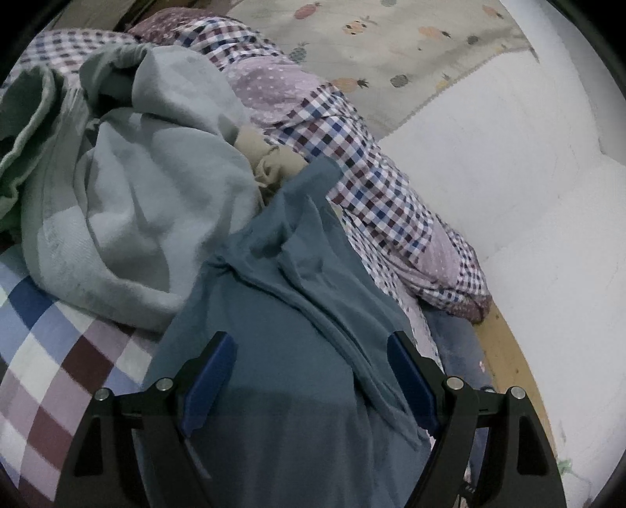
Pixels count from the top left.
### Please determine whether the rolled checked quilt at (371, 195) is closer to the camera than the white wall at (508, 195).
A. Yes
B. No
A. Yes

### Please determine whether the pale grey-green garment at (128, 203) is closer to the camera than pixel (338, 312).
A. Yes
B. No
A. Yes

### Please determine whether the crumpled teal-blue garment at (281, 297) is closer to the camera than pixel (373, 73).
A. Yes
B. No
A. Yes

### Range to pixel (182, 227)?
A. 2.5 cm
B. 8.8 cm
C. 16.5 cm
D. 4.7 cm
C. 16.5 cm

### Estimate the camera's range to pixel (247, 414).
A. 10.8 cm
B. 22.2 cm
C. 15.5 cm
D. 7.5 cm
A. 10.8 cm

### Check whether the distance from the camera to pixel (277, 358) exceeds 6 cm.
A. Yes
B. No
A. Yes

